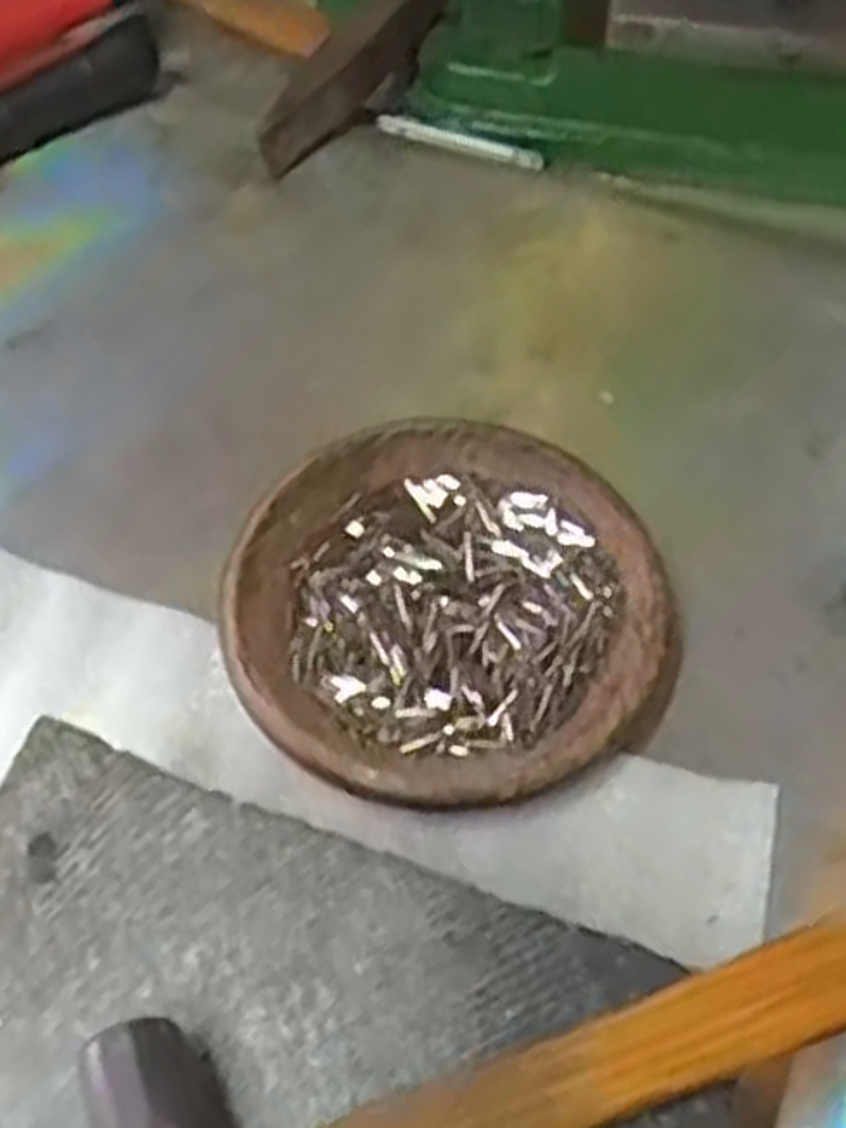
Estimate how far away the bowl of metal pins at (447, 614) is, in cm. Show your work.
Opposite edges: (217, 620), (679, 623)
Real size: about 12.0 cm
Size in pixels = sqrt((679 - 217)^2 + (623 - 620)^2) = 462 px
Focal length: about 1290 px
Depth = focal length * real size / size in pixels = 1290 * 12.0 / 462 = 33.5 cm
